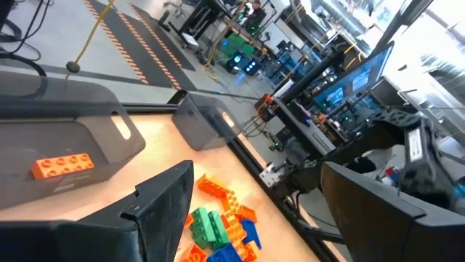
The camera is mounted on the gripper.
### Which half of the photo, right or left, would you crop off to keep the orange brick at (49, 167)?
right

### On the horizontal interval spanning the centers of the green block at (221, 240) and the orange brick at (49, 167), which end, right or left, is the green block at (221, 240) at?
right

